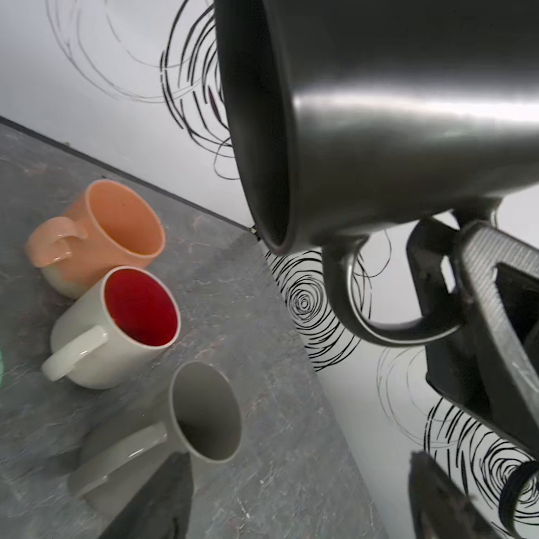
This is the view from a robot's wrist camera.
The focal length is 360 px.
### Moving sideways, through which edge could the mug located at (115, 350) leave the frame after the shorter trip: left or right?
left

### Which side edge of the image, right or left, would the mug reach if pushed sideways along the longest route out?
right

